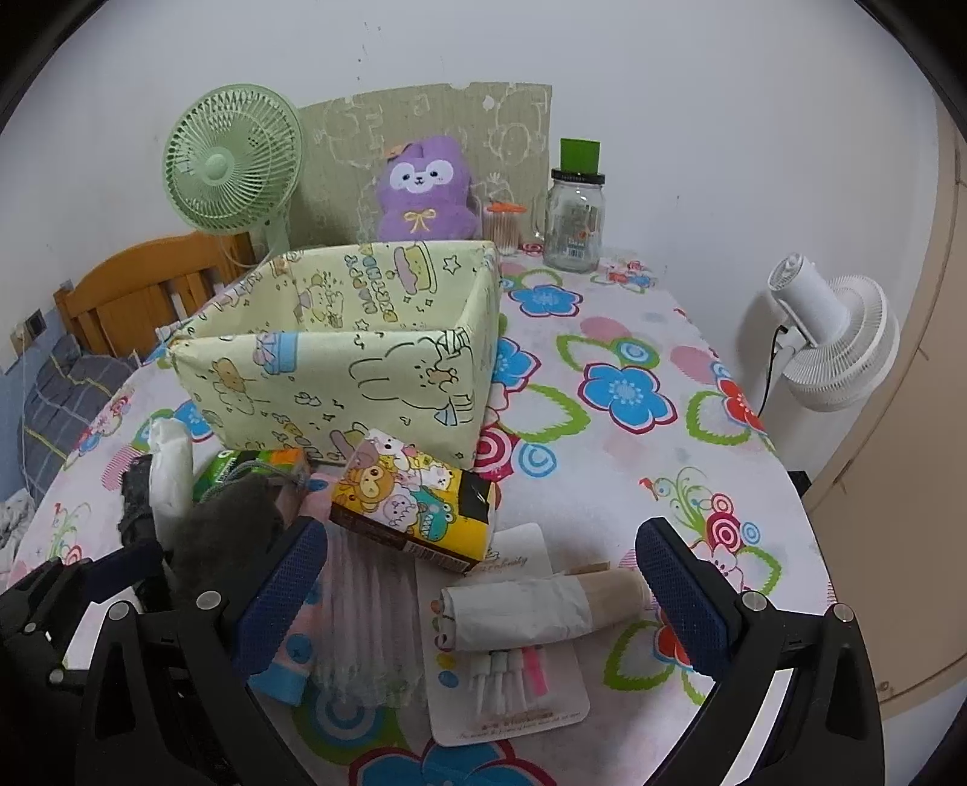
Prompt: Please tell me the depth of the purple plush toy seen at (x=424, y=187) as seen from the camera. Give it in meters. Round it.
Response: ~0.43 m.

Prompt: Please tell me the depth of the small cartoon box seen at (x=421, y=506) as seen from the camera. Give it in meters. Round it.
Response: ~0.17 m.

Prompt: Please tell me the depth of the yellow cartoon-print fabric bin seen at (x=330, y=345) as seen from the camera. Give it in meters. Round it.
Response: ~0.16 m.

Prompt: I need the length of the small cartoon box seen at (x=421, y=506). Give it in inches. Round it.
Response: ~3 in.

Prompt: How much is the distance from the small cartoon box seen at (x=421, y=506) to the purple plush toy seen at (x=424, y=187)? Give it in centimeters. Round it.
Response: ~45 cm.

